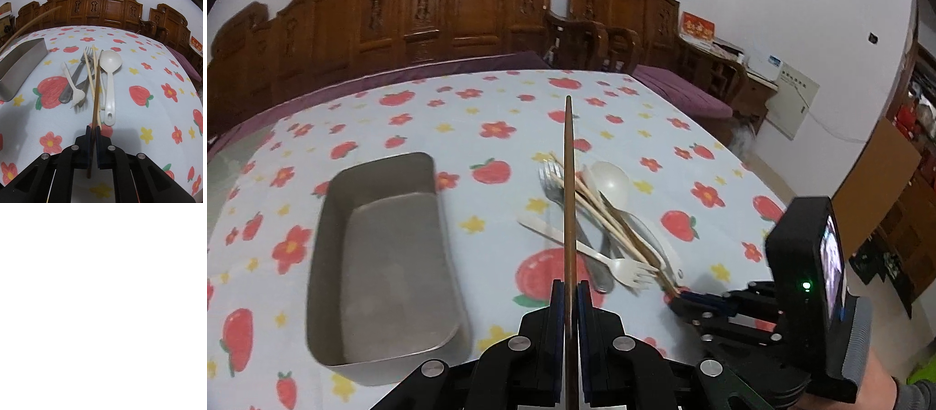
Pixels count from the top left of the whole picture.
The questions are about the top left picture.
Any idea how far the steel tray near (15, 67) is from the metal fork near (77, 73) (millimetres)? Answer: Just about 141 millimetres.
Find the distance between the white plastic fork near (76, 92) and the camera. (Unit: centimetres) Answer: 15.1 centimetres, roughly.
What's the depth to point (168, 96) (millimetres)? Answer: It's 186 millimetres away.
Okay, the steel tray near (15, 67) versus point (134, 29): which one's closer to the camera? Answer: That would be the steel tray near (15, 67).
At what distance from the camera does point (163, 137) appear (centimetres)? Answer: Somewhere near 13.1 centimetres.
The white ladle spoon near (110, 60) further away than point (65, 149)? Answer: yes
